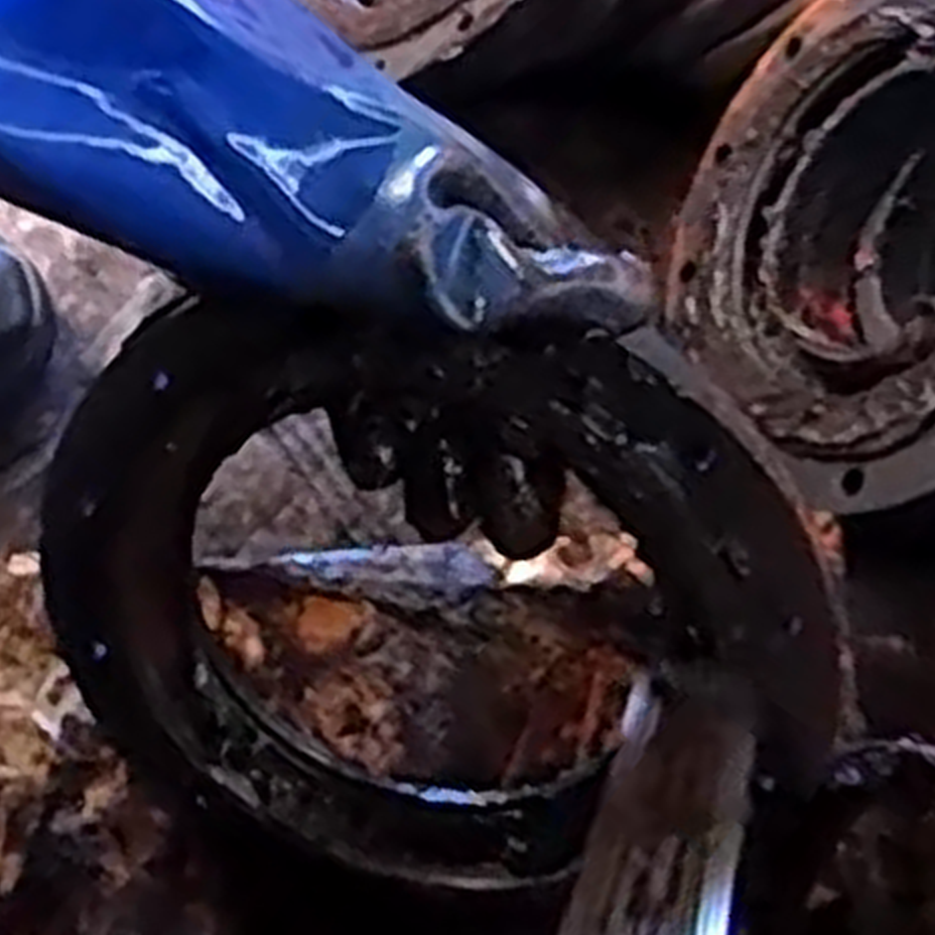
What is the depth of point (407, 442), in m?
0.436
